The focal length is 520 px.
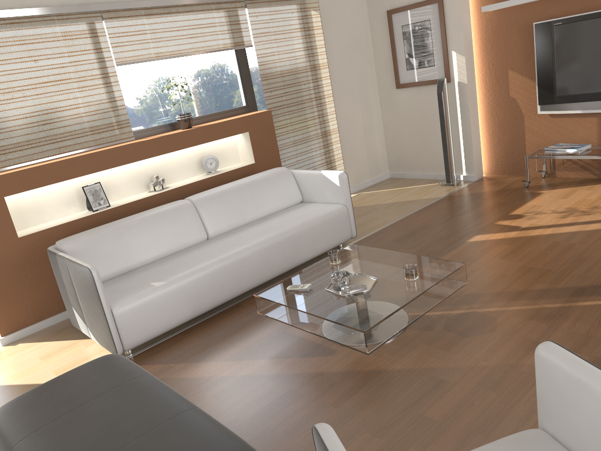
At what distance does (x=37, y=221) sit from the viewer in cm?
417

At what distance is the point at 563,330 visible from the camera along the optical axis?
2736 mm

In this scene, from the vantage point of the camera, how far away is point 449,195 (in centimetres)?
550

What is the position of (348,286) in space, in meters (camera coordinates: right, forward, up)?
(0.28, 2.98, -0.35)

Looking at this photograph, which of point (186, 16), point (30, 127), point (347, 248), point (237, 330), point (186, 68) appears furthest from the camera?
point (186, 68)

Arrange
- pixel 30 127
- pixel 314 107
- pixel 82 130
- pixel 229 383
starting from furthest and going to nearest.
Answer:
1. pixel 314 107
2. pixel 82 130
3. pixel 30 127
4. pixel 229 383

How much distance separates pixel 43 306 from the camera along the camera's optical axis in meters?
4.02

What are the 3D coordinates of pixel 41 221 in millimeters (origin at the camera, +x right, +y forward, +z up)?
(-2084, 4186, 35)

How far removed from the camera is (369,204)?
573 centimetres

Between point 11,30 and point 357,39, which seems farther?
point 357,39

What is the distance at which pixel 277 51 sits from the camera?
5.36m

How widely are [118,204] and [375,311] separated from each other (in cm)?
266

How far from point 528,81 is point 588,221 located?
189 centimetres

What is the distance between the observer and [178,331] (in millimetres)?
3547

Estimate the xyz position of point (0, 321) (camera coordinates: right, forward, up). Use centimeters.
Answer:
(-221, 384, -71)

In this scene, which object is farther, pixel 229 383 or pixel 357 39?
pixel 357 39

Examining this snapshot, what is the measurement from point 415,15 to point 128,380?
4975mm

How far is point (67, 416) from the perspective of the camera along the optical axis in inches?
85.5

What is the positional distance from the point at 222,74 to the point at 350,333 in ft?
11.3

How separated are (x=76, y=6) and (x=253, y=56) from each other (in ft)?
6.31

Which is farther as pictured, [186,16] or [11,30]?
[186,16]

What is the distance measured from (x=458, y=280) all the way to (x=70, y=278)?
2.46 metres

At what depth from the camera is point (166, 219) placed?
4022mm
